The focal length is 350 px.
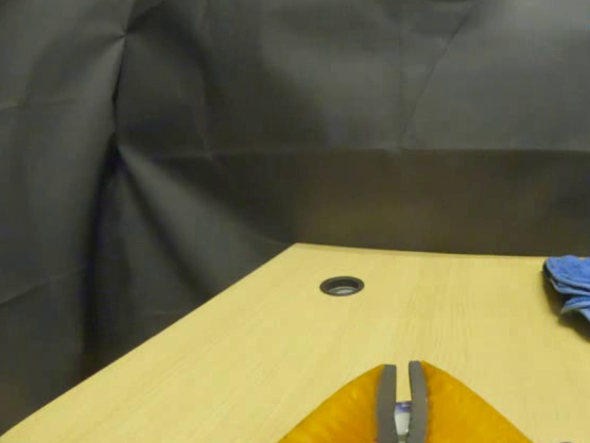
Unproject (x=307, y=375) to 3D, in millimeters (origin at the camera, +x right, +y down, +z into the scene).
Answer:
(2, 152, 272)

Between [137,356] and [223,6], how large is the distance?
0.636m

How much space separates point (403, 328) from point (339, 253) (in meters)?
0.252

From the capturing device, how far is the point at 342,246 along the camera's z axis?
0.582 meters

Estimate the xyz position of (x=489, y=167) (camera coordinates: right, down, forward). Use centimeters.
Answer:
(27.3, -9.0, 41.9)

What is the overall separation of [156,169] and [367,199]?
1.461 feet

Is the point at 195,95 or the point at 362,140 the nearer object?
the point at 362,140

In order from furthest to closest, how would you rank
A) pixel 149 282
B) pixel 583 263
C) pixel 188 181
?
pixel 149 282 > pixel 188 181 > pixel 583 263

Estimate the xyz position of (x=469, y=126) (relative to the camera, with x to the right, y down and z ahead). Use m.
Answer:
(0.240, -0.156, 0.417)

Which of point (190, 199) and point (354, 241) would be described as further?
point (190, 199)

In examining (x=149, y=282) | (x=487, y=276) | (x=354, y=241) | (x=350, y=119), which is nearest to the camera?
(x=487, y=276)

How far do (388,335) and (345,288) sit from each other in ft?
0.420

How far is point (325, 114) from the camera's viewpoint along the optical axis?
509mm

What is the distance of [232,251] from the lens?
680 mm

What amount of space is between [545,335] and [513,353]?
0.171 feet

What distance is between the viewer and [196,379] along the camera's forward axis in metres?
0.273

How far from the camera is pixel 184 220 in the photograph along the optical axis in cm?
68.6

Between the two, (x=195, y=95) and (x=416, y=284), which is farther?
(x=195, y=95)

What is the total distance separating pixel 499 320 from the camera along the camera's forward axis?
0.304 meters

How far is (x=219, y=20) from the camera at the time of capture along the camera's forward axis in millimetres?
528

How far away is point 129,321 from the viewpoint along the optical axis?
2.528 feet

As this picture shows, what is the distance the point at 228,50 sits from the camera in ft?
1.765

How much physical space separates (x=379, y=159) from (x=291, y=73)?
21.8 cm
